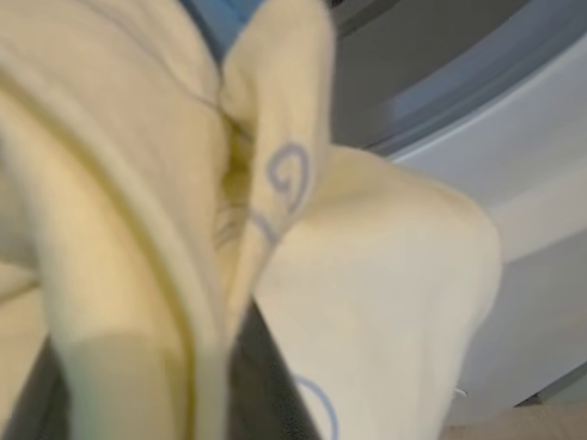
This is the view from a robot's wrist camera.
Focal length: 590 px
[INFO] viewer distance to the spot at (x=483, y=294): 140 millimetres
[INFO] viewer distance to the spot at (x=503, y=80): 207 millimetres
[INFO] viewer distance to the spot at (x=482, y=178): 252 millimetres
